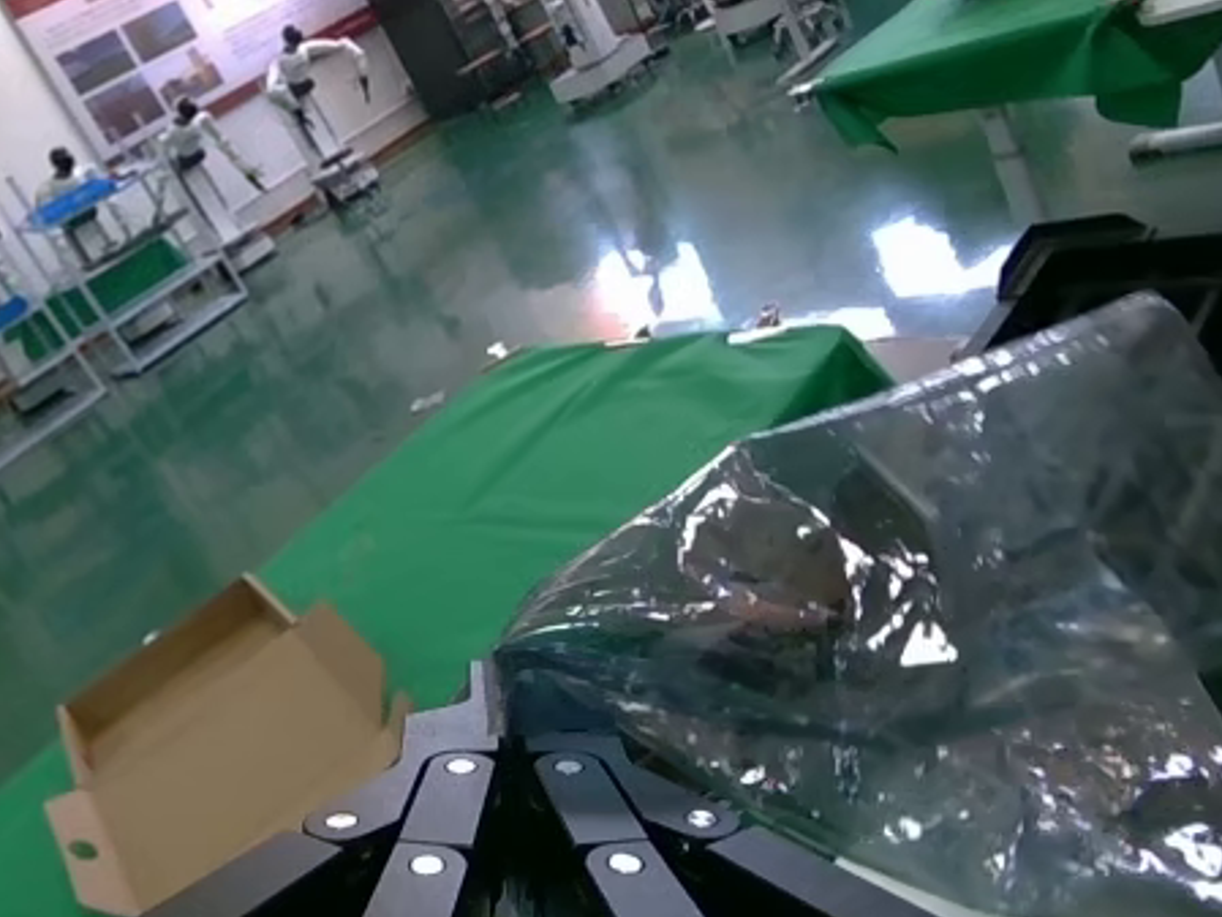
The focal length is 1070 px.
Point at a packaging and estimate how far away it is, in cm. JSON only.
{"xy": [246, 717], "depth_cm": 98.3}
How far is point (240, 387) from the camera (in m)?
5.576
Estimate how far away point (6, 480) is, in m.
6.248
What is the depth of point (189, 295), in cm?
758.4
